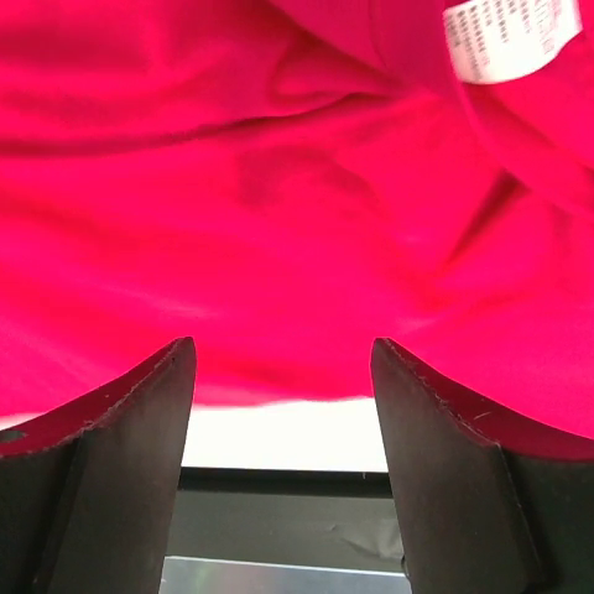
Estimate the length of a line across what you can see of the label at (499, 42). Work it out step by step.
True size ~ 3.8 cm
Edge pixels: (447, 42), (567, 42)
Size in the image = 567 - 447 = 120 px
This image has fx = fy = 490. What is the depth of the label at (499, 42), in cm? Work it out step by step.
Distance = focal length * true size / size in the image = 490 * 3.8 / 120 = 15.5 cm
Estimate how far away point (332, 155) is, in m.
0.197
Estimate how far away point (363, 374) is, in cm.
26.9
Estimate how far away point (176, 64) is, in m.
0.181
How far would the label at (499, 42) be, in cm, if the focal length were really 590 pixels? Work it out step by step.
Distance = focal length * true size / size in the image = 590 * 3.8 / 120 = 18.7 cm
